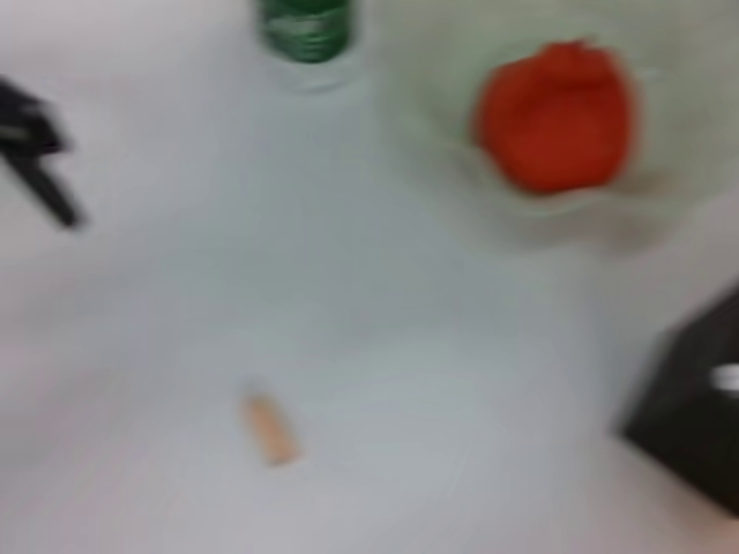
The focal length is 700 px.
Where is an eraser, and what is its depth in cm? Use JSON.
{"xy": [268, 431], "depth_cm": 35.2}
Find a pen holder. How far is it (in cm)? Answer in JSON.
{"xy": [693, 428], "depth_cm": 29.2}
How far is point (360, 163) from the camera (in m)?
0.42
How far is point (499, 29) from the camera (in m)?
0.46
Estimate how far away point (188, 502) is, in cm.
33.6
